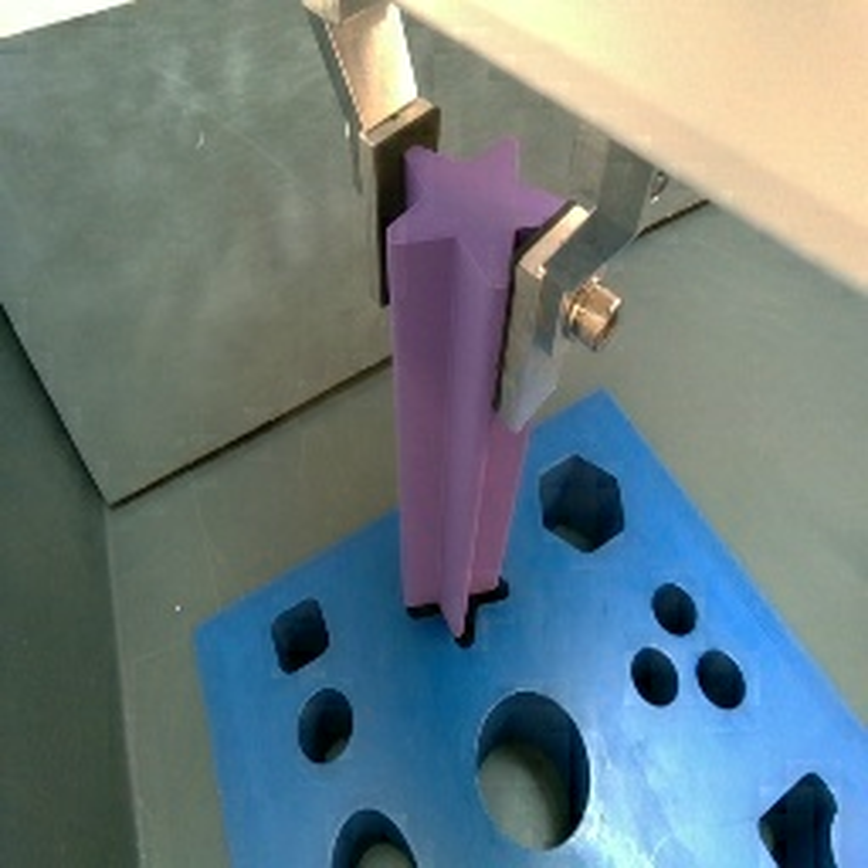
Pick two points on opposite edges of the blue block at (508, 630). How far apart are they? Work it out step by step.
Physical size ~ 25.8 cm
Edge pixels: (198, 630), (788, 630)
Size in pixels = 788 - 198 = 590 px
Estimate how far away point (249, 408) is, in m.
0.352
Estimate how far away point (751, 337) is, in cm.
38.1
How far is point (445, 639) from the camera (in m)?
0.231
